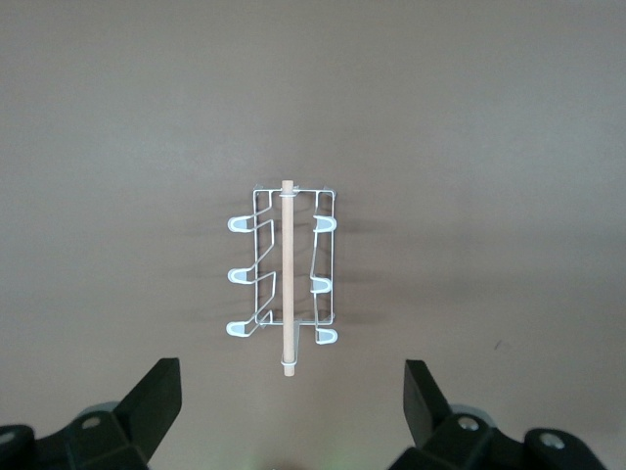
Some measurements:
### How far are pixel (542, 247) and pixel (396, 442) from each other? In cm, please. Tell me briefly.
Straight-line distance, pixel (542, 247) to pixel (396, 442): 43.2 centimeters.

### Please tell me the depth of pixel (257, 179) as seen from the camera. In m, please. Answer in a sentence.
Seen from the camera, pixel (257, 179) lies at a depth of 0.624 meters.

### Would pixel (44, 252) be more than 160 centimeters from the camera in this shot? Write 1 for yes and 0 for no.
0

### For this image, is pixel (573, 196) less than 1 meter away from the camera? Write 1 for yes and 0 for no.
1

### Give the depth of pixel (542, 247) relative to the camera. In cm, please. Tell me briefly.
Pixel (542, 247) has a depth from the camera of 63.9 centimeters.

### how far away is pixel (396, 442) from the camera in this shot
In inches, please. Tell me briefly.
Measured from the camera, pixel (396, 442) is 27.1 inches away.

